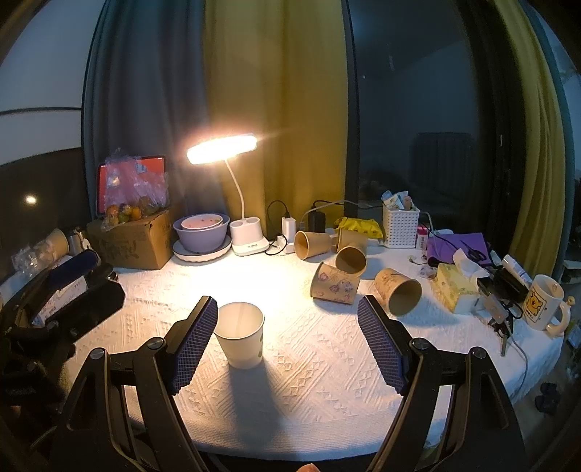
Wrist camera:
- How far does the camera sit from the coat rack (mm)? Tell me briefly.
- No coat rack in view, so I can't say.
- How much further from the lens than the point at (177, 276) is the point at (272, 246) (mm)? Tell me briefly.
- I'd say 163 mm.
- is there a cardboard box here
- Yes
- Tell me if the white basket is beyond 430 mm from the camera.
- Yes
